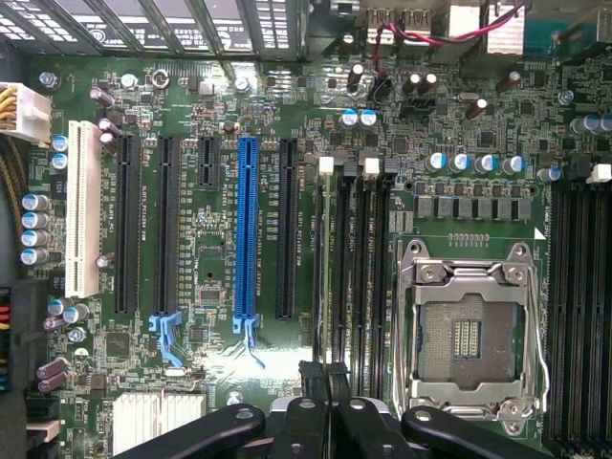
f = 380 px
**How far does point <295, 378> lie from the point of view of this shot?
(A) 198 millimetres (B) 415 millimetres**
A

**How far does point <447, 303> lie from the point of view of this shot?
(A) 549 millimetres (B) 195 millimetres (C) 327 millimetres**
B

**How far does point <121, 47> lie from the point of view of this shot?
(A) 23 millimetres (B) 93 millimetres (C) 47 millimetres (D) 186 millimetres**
D

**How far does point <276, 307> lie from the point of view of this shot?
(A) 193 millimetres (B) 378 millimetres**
A

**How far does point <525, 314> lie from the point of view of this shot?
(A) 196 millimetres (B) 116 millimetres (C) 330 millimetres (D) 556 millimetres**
A

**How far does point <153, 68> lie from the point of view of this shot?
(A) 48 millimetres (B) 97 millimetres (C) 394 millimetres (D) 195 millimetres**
D

